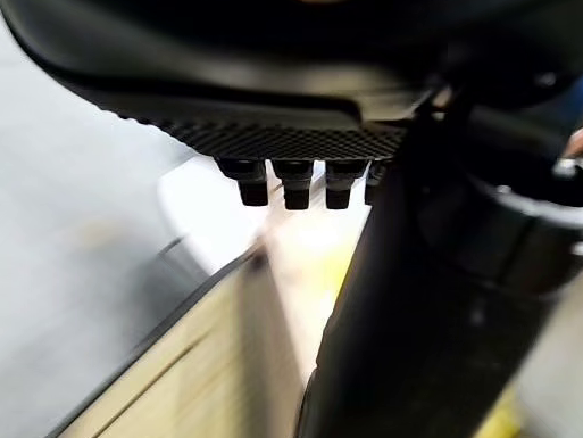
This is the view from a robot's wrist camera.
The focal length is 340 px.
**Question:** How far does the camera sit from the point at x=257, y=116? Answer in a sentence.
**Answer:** From the viewpoint of this photo, the point at x=257, y=116 is 6.3cm away.

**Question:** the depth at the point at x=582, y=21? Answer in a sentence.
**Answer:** The point at x=582, y=21 has a depth from the camera of 4.0cm.

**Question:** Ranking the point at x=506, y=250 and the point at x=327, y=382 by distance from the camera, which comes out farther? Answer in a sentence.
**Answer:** Looking at the point at x=506, y=250 and the point at x=327, y=382, the one further back is the point at x=327, y=382.

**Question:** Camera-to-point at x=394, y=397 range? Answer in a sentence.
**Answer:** Looking through the camera, the point at x=394, y=397 is about 6.9cm away.

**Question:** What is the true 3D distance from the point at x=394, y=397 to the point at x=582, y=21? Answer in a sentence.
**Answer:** The straight-line distance between the point at x=394, y=397 and the point at x=582, y=21 is 6.9cm.

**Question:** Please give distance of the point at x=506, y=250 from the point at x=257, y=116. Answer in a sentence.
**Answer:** The distance separating the point at x=506, y=250 and the point at x=257, y=116 is roughly 4.7cm.

